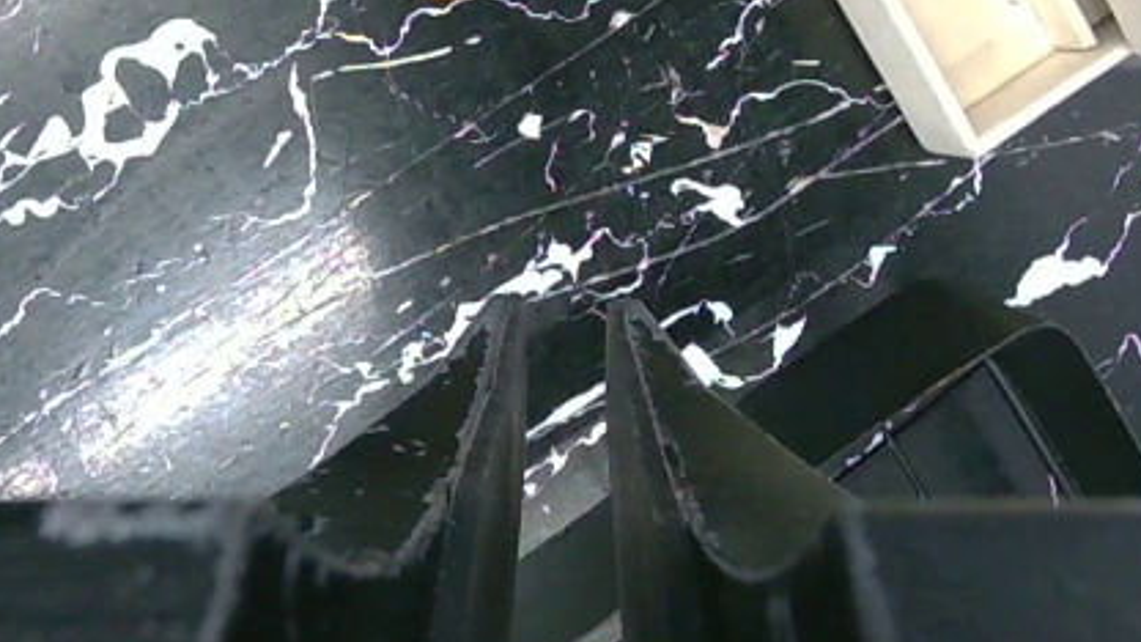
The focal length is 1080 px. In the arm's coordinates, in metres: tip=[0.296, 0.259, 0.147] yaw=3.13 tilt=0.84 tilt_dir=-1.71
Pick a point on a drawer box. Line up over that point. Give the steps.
Drawer box: at (983, 20)
Going straight down, the gripper lands at: (498, 237)
Offset right in the image ~ 0.130 m
Offset up in the image ~ 0.057 m
Image right, in the arm's axes = (cos(yaw), sin(yaw)) = (cos(3.13), sin(3.13)) = (-1.000, 0.012)
Image up, in the arm's axes = (-sin(yaw), cos(yaw)) = (-0.012, -1.000)
Move = offset right * image right + offset up * image up = 0.130 * (-1.000, 0.012) + 0.057 * (-0.012, -1.000) = (-0.131, -0.055) m
Target = tip + move = (0.296, 0.259) + (-0.131, -0.055) = (0.165, 0.204) m
Length of the move = sqrt((-0.131)**2 + (-0.055)**2) = 0.142 m
Already lined up (within 0.02 m)? 0.142 >= 0.02, so no
